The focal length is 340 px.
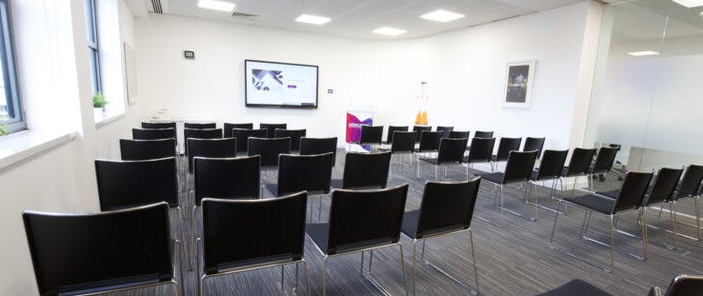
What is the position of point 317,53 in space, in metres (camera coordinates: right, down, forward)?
(-0.88, -2.49, 9.09)

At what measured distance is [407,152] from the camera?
18.7ft

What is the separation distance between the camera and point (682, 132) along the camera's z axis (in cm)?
469

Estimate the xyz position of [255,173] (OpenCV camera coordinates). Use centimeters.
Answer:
(-80, 22, 292)

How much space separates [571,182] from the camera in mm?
5837

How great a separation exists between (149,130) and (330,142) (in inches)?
89.1

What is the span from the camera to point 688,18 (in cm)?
470

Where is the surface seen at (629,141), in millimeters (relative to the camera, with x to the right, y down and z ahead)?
(4370, -107, 5262)

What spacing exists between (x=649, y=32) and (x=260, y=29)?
7580 millimetres

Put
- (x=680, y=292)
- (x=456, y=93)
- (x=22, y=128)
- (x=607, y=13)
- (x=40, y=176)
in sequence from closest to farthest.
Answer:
(x=680, y=292)
(x=40, y=176)
(x=22, y=128)
(x=607, y=13)
(x=456, y=93)

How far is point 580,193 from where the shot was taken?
559cm

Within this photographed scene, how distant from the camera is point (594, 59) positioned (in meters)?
5.57

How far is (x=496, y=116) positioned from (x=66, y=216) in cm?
696

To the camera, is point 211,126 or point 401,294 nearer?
point 401,294

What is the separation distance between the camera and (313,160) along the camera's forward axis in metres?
3.15

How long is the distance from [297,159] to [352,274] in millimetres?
1086

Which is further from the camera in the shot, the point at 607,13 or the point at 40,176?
the point at 607,13

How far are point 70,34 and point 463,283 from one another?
3.69 m

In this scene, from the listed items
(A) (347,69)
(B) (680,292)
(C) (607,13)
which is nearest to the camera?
(B) (680,292)

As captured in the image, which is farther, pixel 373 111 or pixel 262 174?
pixel 373 111

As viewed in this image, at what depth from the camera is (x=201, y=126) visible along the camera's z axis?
18.7ft

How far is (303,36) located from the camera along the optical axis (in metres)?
8.88

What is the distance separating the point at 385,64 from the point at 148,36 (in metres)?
5.76
